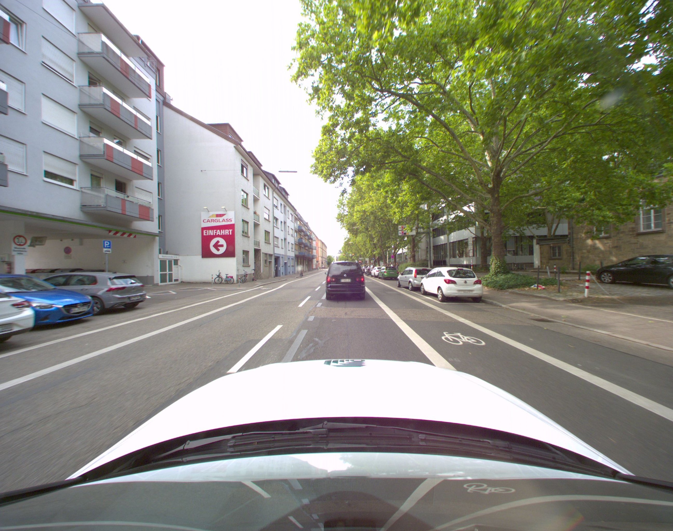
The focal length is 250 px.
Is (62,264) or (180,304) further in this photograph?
(62,264)

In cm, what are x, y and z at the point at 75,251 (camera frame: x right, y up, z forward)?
(-2025, 93, 1923)

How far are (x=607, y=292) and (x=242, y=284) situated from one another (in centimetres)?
2231

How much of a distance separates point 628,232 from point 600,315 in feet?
70.4

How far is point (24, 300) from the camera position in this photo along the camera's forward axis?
544cm

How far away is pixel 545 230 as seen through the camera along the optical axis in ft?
128

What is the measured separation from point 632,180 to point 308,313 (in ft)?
66.0

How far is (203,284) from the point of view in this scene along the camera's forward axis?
21.7m

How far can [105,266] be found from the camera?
19.3 meters

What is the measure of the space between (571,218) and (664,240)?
550 centimetres

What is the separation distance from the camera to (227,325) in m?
6.59

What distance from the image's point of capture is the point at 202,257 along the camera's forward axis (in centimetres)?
2219

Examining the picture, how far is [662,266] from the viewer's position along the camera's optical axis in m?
10.9

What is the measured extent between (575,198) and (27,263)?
104 feet

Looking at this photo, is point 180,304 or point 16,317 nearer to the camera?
point 16,317

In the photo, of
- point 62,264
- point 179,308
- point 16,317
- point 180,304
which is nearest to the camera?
point 16,317

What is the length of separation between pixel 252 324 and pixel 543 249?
34759 mm

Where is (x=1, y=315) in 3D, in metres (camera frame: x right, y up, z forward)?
(-6.75, -1.01, 5.00)

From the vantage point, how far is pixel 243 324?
6.61 m

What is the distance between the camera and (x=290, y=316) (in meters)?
7.51

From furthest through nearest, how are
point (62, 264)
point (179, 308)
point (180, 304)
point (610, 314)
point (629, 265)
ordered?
point (62, 264), point (629, 265), point (180, 304), point (179, 308), point (610, 314)

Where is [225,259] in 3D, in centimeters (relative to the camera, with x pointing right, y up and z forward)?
(-1016, 35, 2217)

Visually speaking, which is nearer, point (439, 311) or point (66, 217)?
point (439, 311)
